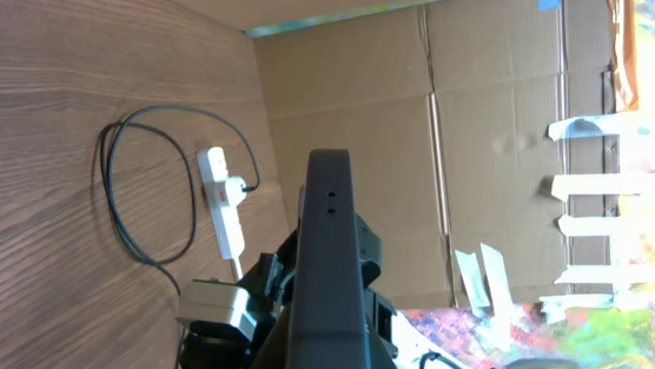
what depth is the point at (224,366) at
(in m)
0.260 metres
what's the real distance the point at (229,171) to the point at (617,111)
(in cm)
92.0 centimetres
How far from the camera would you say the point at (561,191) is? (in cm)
96.5 centimetres
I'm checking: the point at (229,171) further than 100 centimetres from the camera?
No
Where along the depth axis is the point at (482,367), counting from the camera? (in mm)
1103 millimetres
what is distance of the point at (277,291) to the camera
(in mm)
330 millimetres
